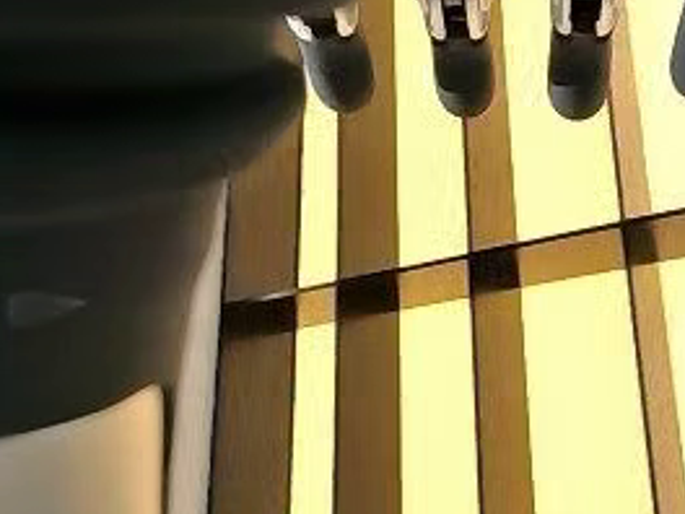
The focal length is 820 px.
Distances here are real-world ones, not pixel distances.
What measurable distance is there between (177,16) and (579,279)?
736 millimetres

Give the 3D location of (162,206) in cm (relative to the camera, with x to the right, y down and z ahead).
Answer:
(-1.3, -0.4, 6.6)

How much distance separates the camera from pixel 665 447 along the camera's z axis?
0.666 meters

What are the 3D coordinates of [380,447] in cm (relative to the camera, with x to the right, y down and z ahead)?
(3.7, 18.9, 80.1)

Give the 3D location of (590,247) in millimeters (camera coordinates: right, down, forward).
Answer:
(233, -9, 749)

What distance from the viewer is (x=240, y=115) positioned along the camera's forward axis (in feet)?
0.217

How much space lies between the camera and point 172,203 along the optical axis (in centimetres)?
6.6

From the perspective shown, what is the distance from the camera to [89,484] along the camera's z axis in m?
0.074

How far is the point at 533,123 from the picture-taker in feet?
2.719

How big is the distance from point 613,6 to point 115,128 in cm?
12.3

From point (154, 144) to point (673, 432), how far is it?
2.272 ft

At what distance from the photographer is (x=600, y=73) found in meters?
0.176

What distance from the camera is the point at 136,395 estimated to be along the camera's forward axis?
74 millimetres

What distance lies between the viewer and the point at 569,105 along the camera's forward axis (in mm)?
184

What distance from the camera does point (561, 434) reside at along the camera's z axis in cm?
71.9
